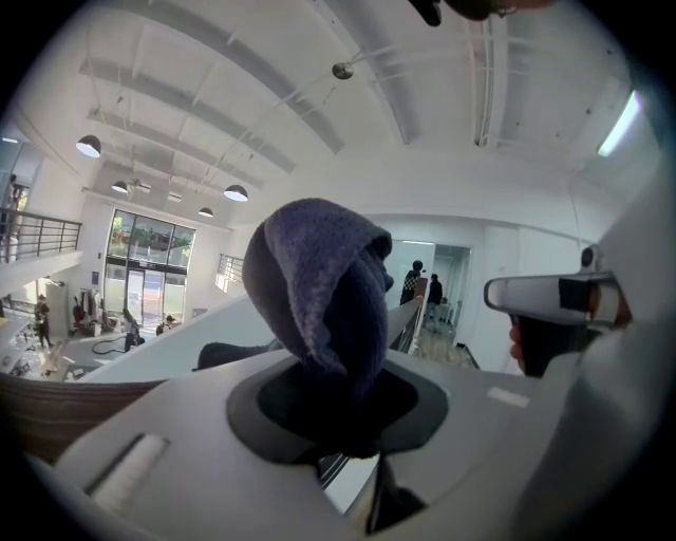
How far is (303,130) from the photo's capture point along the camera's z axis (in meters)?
2.417

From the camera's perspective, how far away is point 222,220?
5.315 meters

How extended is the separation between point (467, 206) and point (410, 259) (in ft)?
7.126

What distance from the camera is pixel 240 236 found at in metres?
5.035

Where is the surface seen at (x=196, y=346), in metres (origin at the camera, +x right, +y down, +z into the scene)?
(-1.278, 0.698, 1.094)

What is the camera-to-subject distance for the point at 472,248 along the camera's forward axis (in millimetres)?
3128

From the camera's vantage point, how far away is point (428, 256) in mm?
3484

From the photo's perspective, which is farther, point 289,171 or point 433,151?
point 289,171

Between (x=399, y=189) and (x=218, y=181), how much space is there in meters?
5.271

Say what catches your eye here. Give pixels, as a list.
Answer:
- cloth (322,285)

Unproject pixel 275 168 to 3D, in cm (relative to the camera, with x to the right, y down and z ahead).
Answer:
(-159.4, -262.0, 356.0)

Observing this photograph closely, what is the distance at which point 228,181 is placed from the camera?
4004 mm

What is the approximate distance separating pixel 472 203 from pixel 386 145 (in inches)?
68.53

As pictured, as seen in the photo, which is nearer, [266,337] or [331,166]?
[266,337]

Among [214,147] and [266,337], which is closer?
[266,337]

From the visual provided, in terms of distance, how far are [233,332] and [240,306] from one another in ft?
0.907

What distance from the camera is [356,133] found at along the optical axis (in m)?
2.395

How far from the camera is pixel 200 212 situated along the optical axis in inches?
153.86
